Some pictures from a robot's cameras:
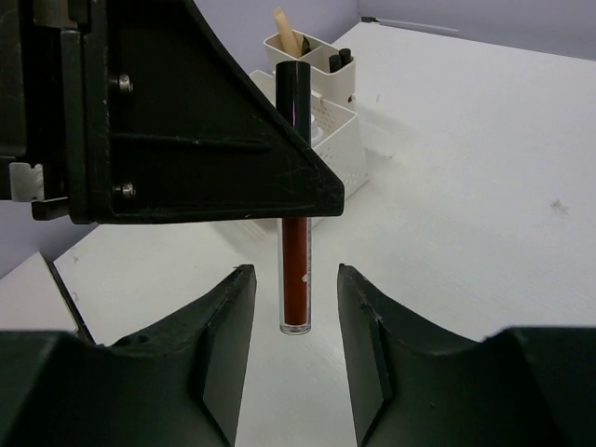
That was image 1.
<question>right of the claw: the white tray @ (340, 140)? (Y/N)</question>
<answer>Y</answer>
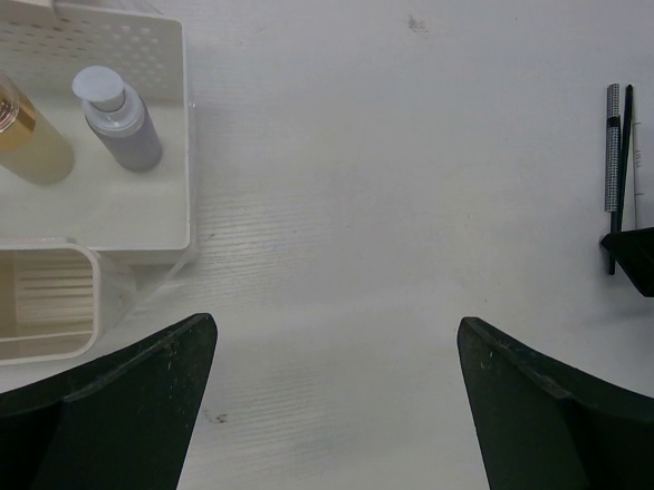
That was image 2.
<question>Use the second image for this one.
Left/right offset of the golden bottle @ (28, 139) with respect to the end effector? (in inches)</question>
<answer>6.4 to the left</answer>
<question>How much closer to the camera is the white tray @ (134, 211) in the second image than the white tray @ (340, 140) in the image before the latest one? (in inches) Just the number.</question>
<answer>3.7</answer>
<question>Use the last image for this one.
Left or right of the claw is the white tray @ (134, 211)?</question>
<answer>left</answer>
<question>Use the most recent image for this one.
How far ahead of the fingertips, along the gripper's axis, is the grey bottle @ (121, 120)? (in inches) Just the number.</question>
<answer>4.5</answer>
